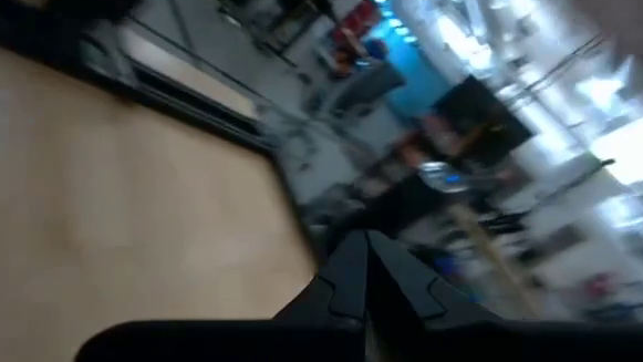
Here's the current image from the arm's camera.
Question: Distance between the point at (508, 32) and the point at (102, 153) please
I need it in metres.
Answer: approx. 4.02 m

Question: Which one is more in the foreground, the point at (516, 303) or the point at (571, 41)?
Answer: the point at (516, 303)

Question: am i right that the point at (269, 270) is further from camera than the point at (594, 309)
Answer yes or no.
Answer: no

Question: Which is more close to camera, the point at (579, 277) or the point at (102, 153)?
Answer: the point at (102, 153)

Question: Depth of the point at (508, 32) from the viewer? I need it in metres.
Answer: approx. 3.49 m

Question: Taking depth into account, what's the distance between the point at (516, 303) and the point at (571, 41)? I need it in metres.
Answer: approx. 2.50 m

